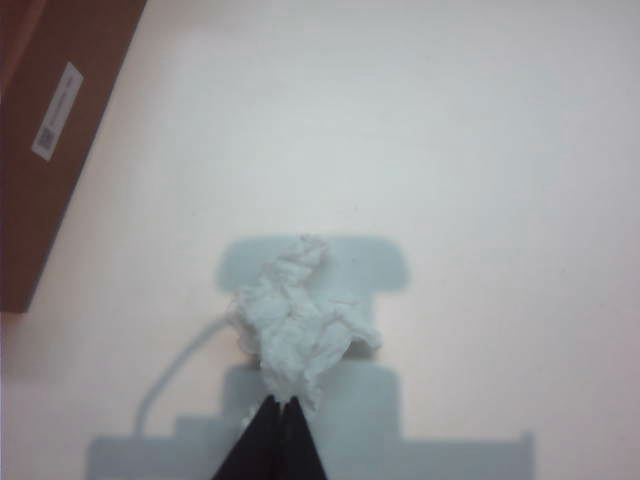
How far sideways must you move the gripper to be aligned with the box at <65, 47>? Left by 10.3 cm.
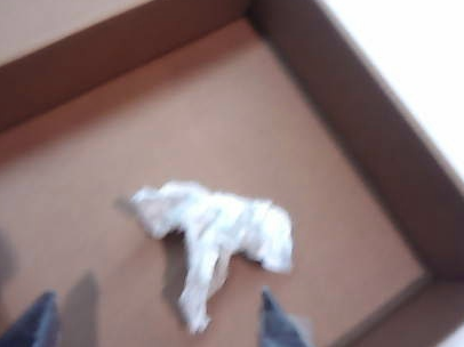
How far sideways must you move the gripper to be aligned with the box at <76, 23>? Left by 5.0 cm.
